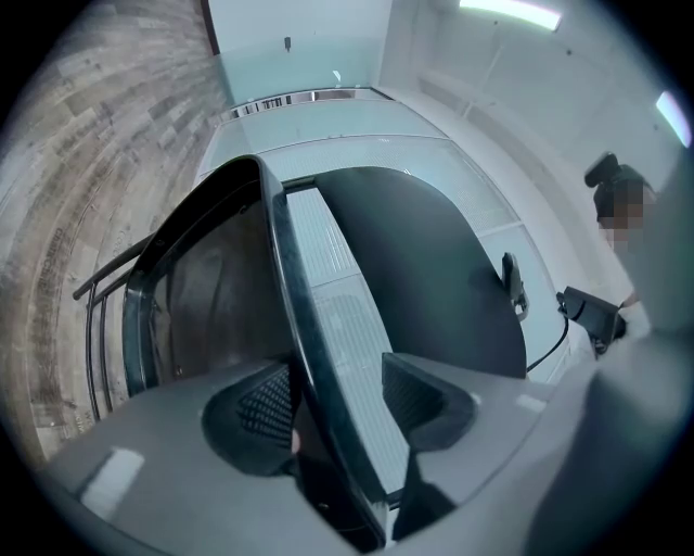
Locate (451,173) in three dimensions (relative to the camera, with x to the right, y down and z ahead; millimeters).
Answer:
(779, -750, 945)

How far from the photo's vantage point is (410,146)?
1.024 m

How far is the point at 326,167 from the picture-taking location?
0.887 metres

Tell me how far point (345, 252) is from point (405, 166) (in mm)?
773

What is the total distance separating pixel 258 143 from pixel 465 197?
61.20 inches

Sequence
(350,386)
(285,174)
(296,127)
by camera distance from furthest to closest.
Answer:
1. (296,127)
2. (285,174)
3. (350,386)

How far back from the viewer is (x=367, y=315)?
23.11 inches

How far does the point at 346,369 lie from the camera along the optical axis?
518 millimetres

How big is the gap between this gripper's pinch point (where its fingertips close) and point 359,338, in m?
0.479

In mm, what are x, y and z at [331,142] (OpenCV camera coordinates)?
(-88, -963, 986)

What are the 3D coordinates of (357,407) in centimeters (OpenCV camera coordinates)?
(4.7, 44.7, 47.4)

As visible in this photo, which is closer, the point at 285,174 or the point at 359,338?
the point at 359,338

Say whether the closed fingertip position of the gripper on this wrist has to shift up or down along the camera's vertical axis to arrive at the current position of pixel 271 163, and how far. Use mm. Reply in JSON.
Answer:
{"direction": "up", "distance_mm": 799}

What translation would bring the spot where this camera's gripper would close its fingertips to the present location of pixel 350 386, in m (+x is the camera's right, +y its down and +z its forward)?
(0.017, 0.317, 0.389)

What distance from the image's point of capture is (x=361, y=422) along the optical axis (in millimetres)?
456

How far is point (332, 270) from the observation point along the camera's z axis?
2.116ft

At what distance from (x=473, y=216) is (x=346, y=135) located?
42.10 inches

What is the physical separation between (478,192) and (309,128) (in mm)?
1393

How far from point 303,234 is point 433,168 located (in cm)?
100.5

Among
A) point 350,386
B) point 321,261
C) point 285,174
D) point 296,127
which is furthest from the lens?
point 296,127

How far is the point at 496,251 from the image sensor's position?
0.736m

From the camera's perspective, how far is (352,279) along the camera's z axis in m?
0.631

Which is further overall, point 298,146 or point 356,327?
point 298,146

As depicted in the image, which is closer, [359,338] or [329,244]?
[359,338]

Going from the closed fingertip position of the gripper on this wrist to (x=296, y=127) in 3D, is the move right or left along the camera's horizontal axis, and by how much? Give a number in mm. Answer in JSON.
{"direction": "left", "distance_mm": 403}

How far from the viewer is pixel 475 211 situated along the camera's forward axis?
2.711 feet

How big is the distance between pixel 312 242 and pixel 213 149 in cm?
148.8
